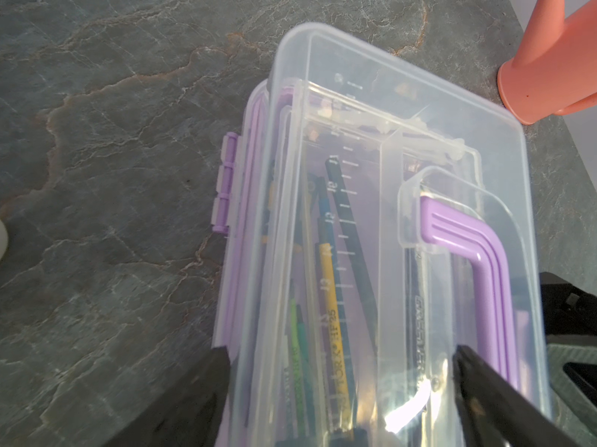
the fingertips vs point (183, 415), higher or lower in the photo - Higher.
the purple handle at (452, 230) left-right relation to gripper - Right.
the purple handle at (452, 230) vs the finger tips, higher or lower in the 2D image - Higher.
